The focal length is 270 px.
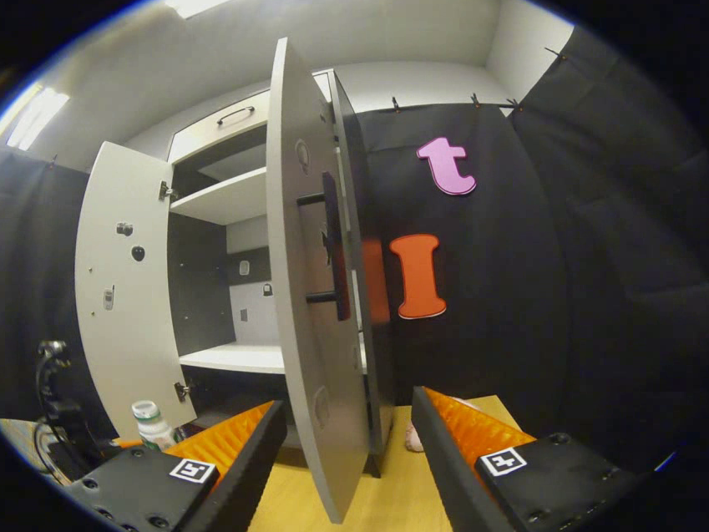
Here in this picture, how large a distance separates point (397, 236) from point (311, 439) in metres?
0.729

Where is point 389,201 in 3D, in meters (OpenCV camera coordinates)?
(0.117, -0.243, 0.860)

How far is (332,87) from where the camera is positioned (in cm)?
50.3

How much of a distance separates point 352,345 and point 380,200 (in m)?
0.605

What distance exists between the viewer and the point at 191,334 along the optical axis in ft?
2.090

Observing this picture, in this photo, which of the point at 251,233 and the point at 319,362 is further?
the point at 251,233

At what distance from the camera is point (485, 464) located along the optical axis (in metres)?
0.057

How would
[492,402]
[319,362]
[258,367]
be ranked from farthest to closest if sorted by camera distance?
[492,402], [258,367], [319,362]

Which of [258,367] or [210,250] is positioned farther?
[210,250]

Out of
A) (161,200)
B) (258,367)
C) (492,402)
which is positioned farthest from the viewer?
(492,402)

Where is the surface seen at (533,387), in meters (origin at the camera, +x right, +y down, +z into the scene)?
(0.664, 0.480, 0.721)

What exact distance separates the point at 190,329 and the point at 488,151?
47.60 inches

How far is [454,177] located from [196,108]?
6.663 feet

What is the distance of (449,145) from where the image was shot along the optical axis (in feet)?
2.819

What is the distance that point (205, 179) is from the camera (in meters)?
0.744

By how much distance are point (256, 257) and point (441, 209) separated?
629 millimetres

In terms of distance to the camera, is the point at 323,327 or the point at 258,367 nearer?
the point at 323,327

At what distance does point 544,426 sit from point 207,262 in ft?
4.706

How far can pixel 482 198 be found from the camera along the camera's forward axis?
0.814 meters

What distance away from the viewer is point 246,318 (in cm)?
81.2

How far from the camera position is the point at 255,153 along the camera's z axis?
67.0cm

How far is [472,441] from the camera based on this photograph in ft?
0.261

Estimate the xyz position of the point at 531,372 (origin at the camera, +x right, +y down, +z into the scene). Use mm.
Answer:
(641, 413, 729)
